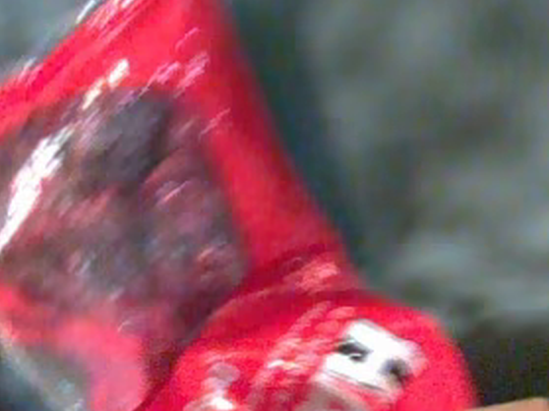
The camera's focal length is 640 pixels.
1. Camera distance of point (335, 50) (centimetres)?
18.0 centimetres
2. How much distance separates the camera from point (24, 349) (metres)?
0.165 metres
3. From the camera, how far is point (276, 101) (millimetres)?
186 millimetres
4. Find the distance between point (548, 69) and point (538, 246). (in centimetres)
5.5 centimetres
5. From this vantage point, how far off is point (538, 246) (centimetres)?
19.6 centimetres
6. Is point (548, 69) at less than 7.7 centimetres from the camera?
No
